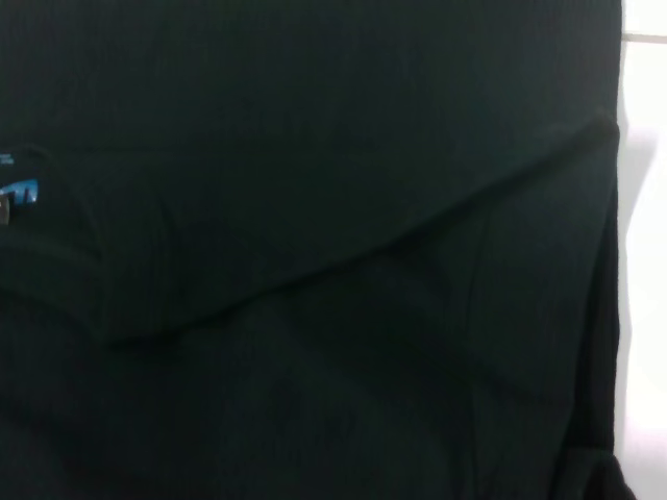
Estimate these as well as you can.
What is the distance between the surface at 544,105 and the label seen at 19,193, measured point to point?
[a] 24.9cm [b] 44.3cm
[a] 24.9cm
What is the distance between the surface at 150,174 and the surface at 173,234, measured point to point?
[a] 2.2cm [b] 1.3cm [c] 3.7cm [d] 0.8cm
[c] 3.7cm
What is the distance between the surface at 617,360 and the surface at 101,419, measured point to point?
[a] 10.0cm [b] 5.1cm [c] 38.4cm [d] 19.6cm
[d] 19.6cm
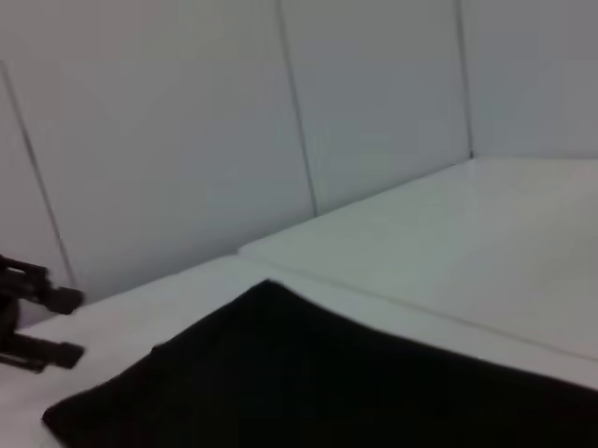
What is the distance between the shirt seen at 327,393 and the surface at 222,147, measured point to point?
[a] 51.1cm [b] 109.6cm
[a] 51.1cm
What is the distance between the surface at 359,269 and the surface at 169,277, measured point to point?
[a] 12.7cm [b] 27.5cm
[b] 27.5cm
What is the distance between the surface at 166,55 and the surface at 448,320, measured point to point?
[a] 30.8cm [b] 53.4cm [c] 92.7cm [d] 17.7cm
[b] 53.4cm
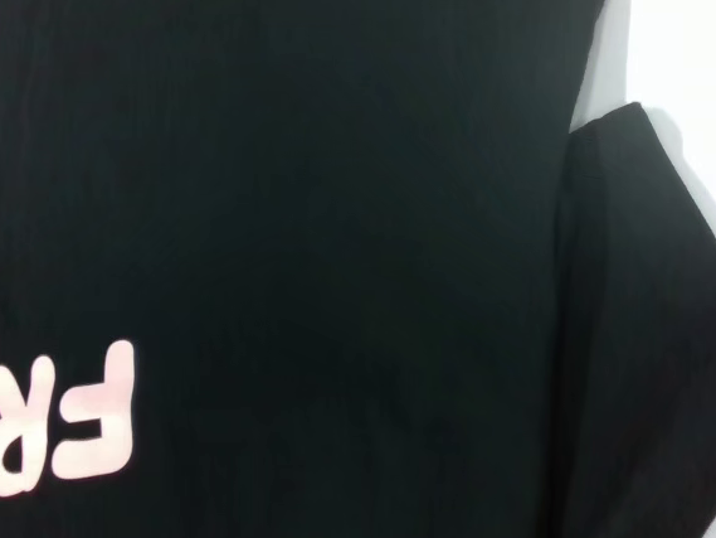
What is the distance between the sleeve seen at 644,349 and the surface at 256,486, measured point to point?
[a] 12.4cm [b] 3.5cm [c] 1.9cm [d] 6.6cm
[a] 12.4cm
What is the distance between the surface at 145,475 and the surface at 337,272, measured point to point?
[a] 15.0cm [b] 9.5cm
[b] 9.5cm
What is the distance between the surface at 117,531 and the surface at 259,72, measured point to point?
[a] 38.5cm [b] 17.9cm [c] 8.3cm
[b] 17.9cm
